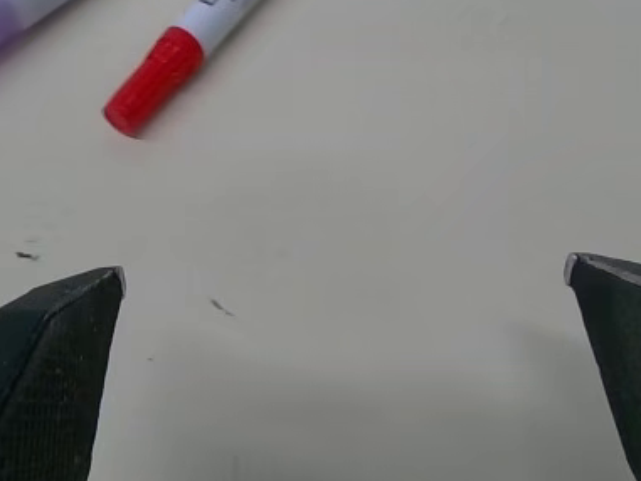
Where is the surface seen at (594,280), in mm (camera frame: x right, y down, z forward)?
(40, 6, 100)

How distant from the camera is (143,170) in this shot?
0.176m

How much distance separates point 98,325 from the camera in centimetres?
9.1

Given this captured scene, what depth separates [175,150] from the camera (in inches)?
7.10

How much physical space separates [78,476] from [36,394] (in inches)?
0.70

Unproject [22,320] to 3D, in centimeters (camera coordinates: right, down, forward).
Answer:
(-3.4, 0.9, 7.4)

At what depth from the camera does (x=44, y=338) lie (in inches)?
2.85

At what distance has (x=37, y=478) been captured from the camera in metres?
0.069

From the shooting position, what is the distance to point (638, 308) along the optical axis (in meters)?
0.087

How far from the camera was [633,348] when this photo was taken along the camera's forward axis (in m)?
0.089

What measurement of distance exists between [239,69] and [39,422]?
0.145 meters

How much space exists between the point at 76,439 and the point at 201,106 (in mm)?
125

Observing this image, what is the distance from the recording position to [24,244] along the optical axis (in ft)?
0.532

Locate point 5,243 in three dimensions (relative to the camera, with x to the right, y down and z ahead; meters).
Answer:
(-0.079, 0.001, 0.163)

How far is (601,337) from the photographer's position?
0.321 feet

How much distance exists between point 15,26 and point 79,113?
0.117ft
